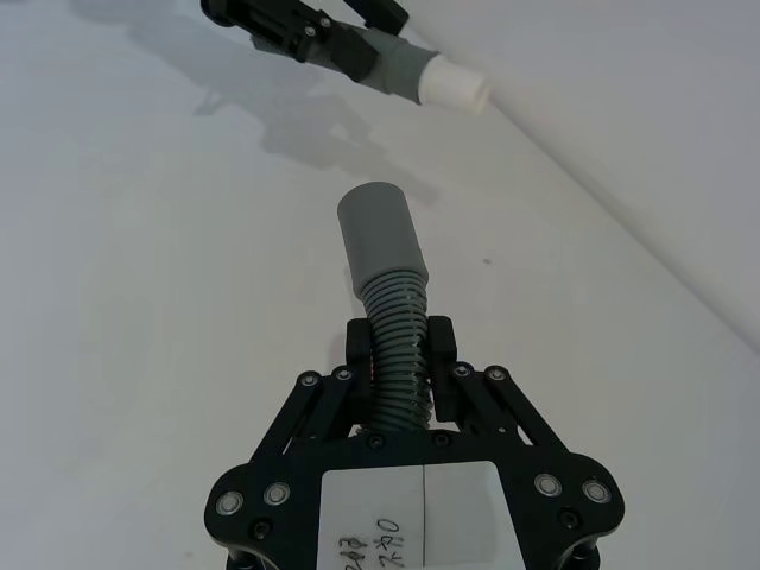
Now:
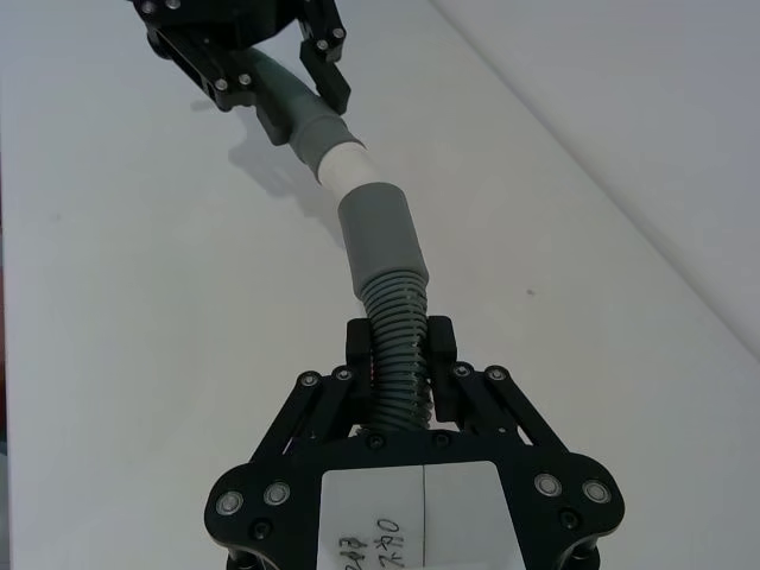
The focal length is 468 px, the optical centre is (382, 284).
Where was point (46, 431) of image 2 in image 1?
out of view
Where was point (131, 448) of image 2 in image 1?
[67, 451]
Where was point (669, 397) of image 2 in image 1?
[623, 350]
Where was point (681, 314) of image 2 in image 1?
[629, 270]
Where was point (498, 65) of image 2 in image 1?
[437, 43]
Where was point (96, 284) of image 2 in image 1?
[20, 283]
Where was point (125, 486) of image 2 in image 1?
[62, 492]
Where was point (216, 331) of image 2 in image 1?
[157, 322]
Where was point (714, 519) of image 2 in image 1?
[673, 462]
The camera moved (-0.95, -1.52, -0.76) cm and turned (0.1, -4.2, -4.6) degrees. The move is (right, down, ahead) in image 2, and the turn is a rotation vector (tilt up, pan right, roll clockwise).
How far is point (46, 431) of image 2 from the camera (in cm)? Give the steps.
In image 1: out of view, so can't triangulate
Depth ≈ 22.6 cm
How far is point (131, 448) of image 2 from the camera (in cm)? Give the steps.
In image 1: (67, 451)
Lens distortion: small
With the camera's turn undone = (67, 451) rotated by (-0.1, 4.2, 4.6) degrees = (103, 421)
Disparity in x = 103 − 131 = -28 px
Pixels from centre = 103 − 382 = -279 px
Depth = (focal length × move right − pixels from centre × move ahead) / disparity = (468 × (-0.95) − (-279) × (-0.76)) / (-28) = (-444.6 − 212.04) / (-28) = -656.64 / (-28) = 23.5 cm
